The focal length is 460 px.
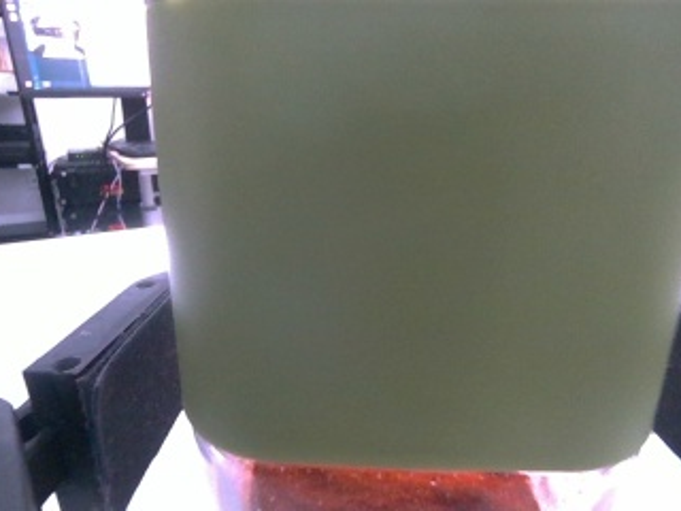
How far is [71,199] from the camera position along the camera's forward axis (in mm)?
2485

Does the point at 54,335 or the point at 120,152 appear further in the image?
the point at 120,152

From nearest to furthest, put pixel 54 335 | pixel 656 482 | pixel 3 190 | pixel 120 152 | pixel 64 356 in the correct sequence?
pixel 64 356 < pixel 656 482 < pixel 54 335 < pixel 120 152 < pixel 3 190

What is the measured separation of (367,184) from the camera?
0.119ft

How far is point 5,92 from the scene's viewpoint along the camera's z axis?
2.42 meters

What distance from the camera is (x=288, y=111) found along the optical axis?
0.115 feet

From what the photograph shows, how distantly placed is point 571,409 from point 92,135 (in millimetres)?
3184

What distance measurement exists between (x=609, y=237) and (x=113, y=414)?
0.06 m

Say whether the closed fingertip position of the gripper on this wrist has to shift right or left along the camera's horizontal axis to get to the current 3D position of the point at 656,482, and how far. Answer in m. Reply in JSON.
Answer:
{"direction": "right", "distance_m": 0.085}

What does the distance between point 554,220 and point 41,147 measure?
2.97m

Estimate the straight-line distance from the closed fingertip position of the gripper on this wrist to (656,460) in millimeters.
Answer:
114

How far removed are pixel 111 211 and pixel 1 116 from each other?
0.85m

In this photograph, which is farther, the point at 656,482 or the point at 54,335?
the point at 54,335

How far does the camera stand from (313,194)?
1.45 inches

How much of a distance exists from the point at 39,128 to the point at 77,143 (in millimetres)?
292

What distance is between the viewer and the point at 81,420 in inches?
2.35

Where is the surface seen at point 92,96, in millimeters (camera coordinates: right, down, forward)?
(-719, -461, 1360)

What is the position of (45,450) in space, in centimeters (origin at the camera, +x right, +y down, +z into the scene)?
(-3.7, 2.4, 5.9)

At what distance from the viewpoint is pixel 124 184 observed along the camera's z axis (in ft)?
8.01

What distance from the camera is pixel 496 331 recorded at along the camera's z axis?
3.9 cm

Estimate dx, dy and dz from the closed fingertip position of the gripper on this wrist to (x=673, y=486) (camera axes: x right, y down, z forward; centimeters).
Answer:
(8.9, 6.4, 2.4)

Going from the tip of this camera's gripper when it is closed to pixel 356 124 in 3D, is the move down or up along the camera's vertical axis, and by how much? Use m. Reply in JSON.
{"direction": "up", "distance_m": 0.017}

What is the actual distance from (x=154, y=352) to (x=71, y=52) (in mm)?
1529

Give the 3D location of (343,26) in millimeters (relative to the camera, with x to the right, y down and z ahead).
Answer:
(0, -16, 33)

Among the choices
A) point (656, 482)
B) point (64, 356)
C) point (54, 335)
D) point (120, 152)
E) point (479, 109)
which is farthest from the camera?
point (120, 152)

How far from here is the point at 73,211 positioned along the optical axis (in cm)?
250.7

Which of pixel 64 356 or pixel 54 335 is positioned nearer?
pixel 64 356
